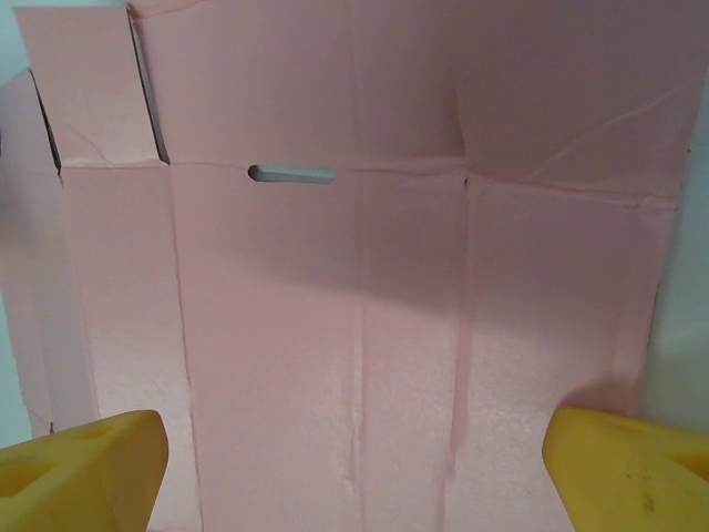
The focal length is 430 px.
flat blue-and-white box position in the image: flat blue-and-white box not found
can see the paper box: true
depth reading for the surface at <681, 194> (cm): 7.0
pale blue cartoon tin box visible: false
